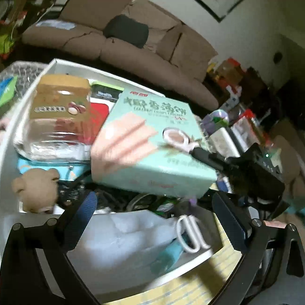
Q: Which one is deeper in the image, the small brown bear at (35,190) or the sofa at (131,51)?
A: The sofa
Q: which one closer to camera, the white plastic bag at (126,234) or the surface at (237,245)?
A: The surface at (237,245)
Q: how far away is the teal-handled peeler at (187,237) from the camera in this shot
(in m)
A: 0.20 m
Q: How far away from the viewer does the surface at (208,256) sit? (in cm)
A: 16 cm
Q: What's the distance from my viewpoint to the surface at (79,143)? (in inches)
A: 8 in
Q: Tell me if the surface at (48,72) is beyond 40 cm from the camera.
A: No
